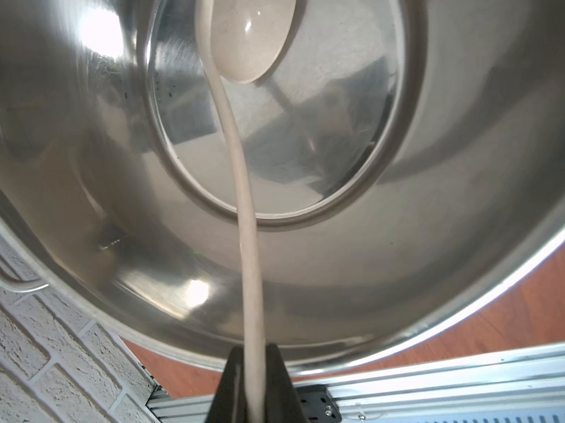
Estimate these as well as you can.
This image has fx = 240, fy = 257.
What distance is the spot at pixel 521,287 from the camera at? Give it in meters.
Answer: Its depth is about 0.264 m.
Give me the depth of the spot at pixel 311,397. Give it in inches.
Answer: About 14.4 in from the camera.
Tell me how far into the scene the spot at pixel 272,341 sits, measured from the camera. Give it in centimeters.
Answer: Roughly 12.3 cm from the viewpoint.
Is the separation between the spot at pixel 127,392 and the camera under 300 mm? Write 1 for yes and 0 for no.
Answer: 0
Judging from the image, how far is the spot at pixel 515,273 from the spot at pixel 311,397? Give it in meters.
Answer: Close to 0.373 m.
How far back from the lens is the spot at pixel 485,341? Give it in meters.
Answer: Its depth is about 0.294 m.
